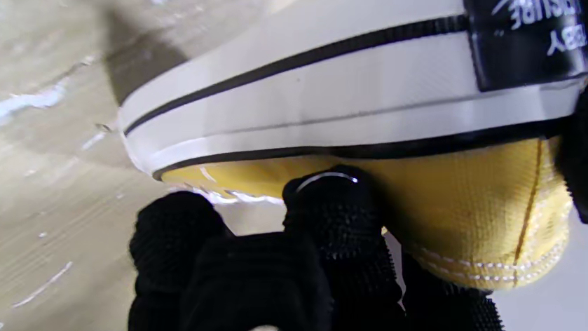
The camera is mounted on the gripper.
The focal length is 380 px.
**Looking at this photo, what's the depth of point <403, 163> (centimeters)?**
8.2

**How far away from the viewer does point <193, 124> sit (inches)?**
4.8

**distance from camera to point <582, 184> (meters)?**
0.067

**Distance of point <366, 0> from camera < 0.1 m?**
Yes.

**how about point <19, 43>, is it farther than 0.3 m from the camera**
No.

